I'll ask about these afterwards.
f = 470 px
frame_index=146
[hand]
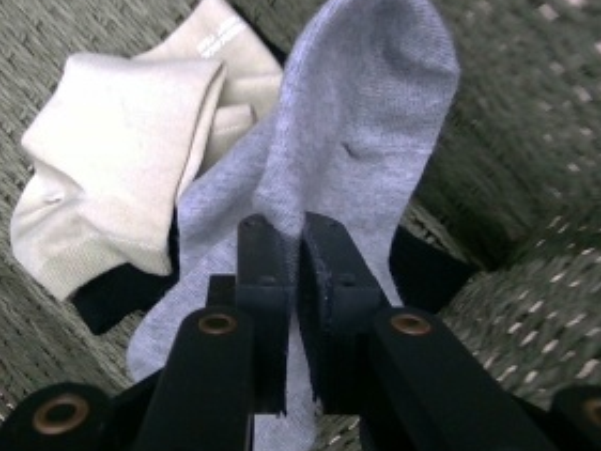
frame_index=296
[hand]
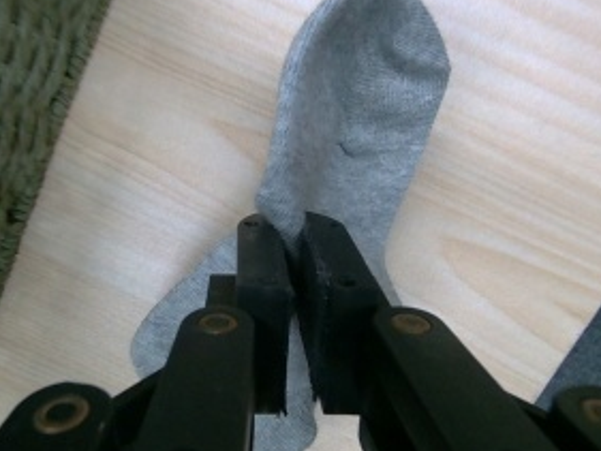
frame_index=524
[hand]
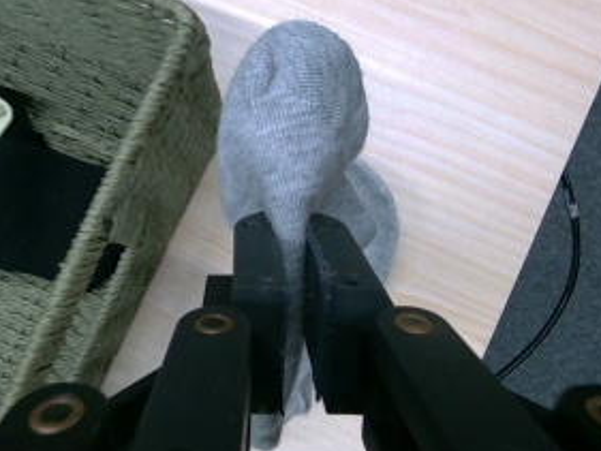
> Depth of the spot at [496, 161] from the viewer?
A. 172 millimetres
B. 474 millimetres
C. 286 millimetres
C. 286 millimetres
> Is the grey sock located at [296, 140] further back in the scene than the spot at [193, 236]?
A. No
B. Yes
A. No
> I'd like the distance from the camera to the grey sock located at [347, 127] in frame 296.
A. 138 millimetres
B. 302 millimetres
A. 138 millimetres
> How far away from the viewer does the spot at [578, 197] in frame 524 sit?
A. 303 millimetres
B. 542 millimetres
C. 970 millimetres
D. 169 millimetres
C. 970 millimetres
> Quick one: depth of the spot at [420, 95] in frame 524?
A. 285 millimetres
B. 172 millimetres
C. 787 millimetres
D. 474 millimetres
A. 285 millimetres
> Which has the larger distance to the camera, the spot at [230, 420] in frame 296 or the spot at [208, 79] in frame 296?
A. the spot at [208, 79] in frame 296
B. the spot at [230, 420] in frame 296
A. the spot at [208, 79] in frame 296
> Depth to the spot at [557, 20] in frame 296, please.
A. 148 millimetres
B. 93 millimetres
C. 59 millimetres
A. 148 millimetres
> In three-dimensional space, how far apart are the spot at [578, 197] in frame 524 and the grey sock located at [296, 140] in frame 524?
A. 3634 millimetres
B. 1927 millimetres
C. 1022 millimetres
C. 1022 millimetres
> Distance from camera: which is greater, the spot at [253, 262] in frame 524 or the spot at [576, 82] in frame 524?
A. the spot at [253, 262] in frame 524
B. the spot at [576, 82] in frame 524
B. the spot at [576, 82] in frame 524
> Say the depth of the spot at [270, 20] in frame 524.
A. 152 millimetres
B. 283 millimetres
B. 283 millimetres
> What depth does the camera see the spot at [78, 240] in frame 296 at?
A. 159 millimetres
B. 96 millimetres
A. 159 millimetres
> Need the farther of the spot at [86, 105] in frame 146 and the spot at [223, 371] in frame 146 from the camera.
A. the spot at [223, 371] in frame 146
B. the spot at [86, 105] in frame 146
B. the spot at [86, 105] in frame 146
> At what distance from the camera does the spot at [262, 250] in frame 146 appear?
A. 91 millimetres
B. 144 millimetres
A. 91 millimetres
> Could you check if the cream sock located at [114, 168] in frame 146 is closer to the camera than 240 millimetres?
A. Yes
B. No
A. Yes
